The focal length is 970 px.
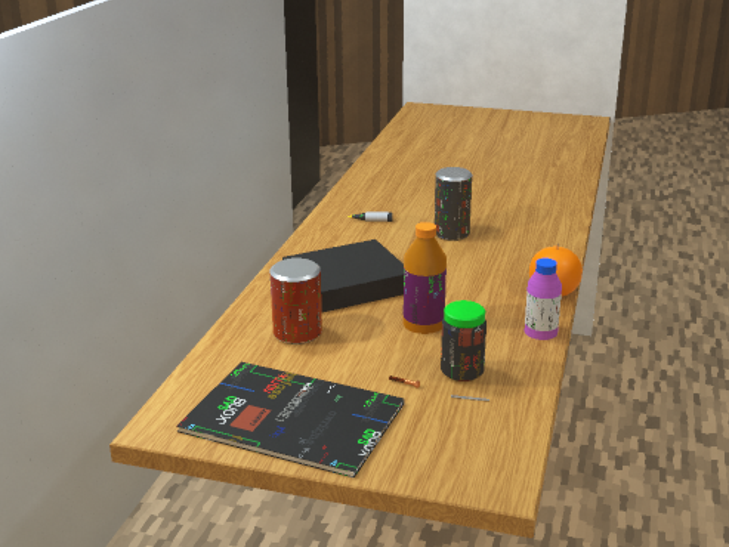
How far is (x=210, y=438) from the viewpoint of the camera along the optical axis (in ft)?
4.011

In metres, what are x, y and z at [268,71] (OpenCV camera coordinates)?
(-0.251, -0.526, 2.515)

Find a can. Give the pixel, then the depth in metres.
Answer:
(296, 300), 1.397 metres

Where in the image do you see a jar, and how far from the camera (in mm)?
(463, 340), 1304 mm

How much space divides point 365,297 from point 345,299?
36 mm

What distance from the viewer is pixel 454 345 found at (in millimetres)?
1311

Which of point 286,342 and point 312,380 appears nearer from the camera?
point 312,380

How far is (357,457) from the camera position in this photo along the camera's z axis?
117.4 centimetres

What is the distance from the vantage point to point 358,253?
1627 mm

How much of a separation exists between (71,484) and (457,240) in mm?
847

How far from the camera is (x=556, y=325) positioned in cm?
143.9

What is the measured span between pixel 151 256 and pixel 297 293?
28.01 inches

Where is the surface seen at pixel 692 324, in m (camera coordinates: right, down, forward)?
(0.939, 0.146, 2.765)

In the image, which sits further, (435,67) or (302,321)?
(435,67)

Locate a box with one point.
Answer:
(357, 274)

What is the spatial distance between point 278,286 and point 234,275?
108.3cm

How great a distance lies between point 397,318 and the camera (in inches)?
59.11

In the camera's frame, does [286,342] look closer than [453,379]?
No

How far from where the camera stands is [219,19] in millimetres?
2190

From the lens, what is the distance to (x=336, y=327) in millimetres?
1478
